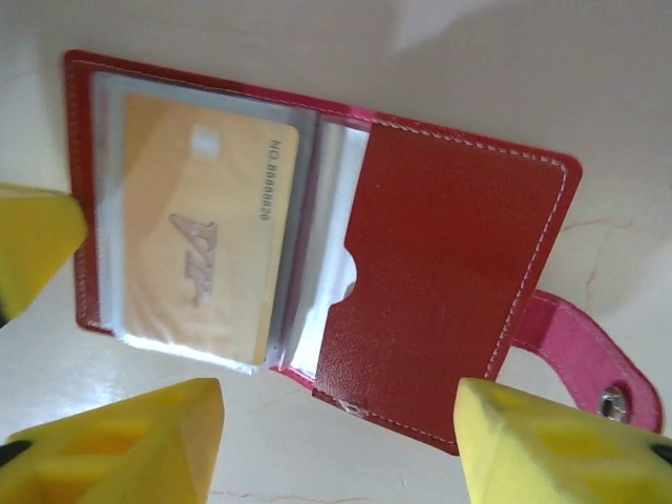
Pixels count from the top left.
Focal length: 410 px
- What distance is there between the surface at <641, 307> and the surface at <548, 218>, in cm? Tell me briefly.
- Straight-line distance, the surface at <641, 307> to the surface at <548, 218>: 5.5 cm.
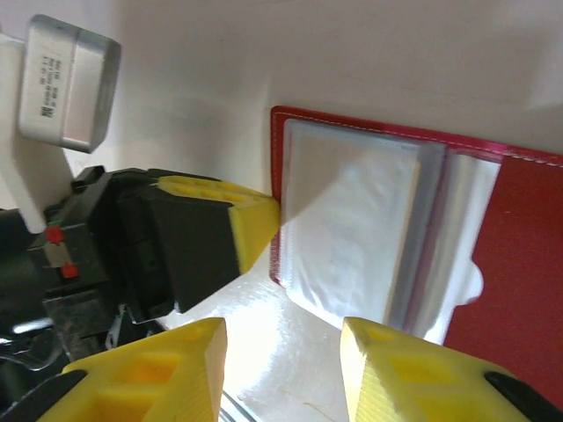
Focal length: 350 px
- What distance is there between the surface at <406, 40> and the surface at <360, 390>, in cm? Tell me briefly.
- Straight-line distance, the surface at <406, 40> to the surface at <360, 390>: 11.3 cm.
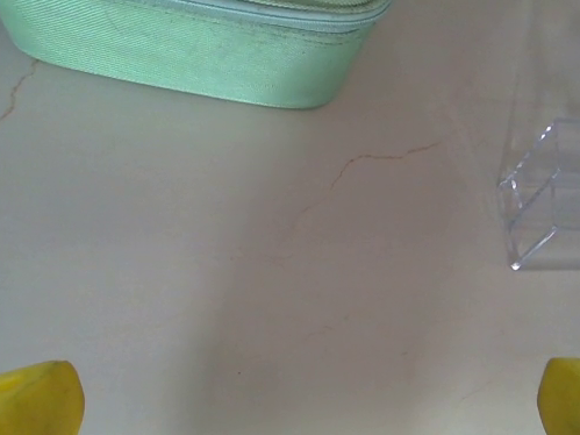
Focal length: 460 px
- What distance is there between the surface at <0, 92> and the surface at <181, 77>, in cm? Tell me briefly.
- Straight-line distance, the surface at <0, 92> to the surface at <181, 77>: 10.9 cm.
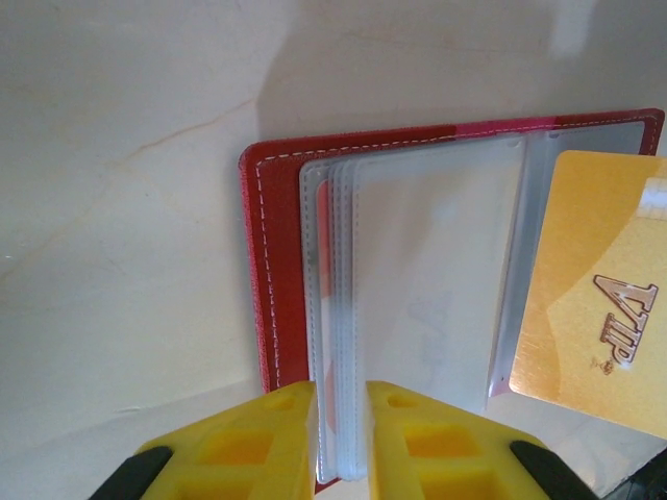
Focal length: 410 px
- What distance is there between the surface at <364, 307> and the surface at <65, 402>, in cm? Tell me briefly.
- Straight-line distance, the surface at <364, 307> to the surface at <65, 402>: 6.9 cm.
